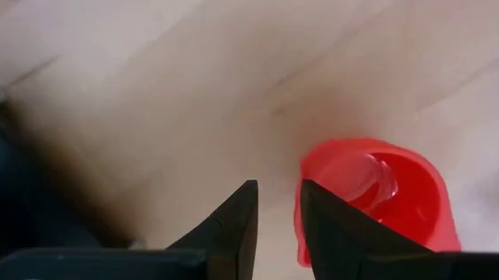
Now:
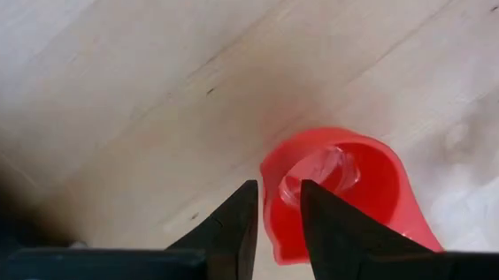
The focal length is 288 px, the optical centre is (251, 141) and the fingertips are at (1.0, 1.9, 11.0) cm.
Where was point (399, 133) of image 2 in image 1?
[465, 167]
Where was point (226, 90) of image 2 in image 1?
[293, 110]
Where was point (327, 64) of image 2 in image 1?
[395, 94]
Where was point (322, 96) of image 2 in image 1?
[385, 124]
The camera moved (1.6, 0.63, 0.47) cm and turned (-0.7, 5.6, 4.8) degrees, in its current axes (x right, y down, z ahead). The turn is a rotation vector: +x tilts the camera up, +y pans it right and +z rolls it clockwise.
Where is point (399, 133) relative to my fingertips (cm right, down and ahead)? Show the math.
In image 1: (465, 167)
Lens distortion: small
With the camera's turn undone = (465, 167) rotated by (0.7, -5.6, -4.8) degrees = (425, 146)
Parallax in x = 425 - 399 = 26 px
Pixels from centre = 425 - 251 = 174 px
Depth = (focal length × move right - pixels from centre × move ahead) / parallax = (288 × 1.6 - 174 × 0.47) / 26 = (460.8 - 81.78) / 26 = 379.02 / 26 = 14.6 cm
Right of the camera = (x - centre x) × depth / focal length = (399 - 251) × 14.6 / 288 = 7.5 cm
Down from the camera = (y - centre y) × depth / focal length = (133 - 141) × 14.6 / 288 = -0.4 cm
Offset = (right, down, depth) - fingertips = (7.5, -0.4, 14.6) - (1.0, 1.9, 11.0) = (6.5, -2.3, 3.6) cm
Between the fingers? no
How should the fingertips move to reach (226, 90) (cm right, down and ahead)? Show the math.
In image 1: (293, 110)
Lens distortion: small
With the camera's turn undone = (293, 110) rotated by (0.7, -5.6, -4.8) degrees = (262, 105)
Parallax in x = 262 - 226 = 36 px
Pixels from centre = 262 - 251 = 11 px
Depth = (focal length × move right - pixels from centre × move ahead) / parallax = (288 × 1.6 - 11 × 0.47) / 36 = (460.8 - 5.17) / 36 = 455.63 / 36 = 12.7 cm
Right of the camera = (x - centre x) × depth / focal length = (226 - 251) × 12.7 / 288 = -1.1 cm
Down from the camera = (y - centre y) × depth / focal length = (90 - 141) × 12.7 / 288 = -2.2 cm
Offset = (right, down, depth) - fingertips = (-1.1, -2.2, 12.7) - (1.0, 1.9, 11.0) = (-2.1, -4.1, 1.7) cm
Between the fingers? no
